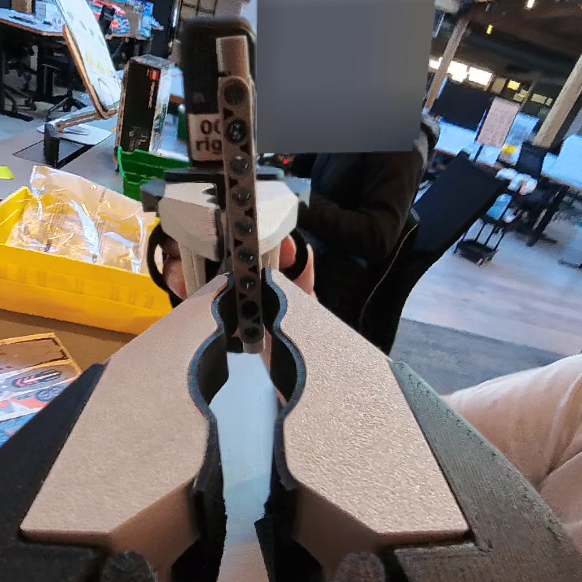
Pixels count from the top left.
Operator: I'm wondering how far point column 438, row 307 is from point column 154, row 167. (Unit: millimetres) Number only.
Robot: 2396
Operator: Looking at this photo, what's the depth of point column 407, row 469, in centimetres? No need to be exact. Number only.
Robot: 7
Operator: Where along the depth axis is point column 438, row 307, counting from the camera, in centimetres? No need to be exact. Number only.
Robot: 302
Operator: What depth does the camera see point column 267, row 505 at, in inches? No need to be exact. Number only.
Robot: 17
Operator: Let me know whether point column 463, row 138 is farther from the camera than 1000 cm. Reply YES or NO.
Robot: NO.
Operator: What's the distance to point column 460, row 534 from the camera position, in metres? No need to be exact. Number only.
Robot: 0.06
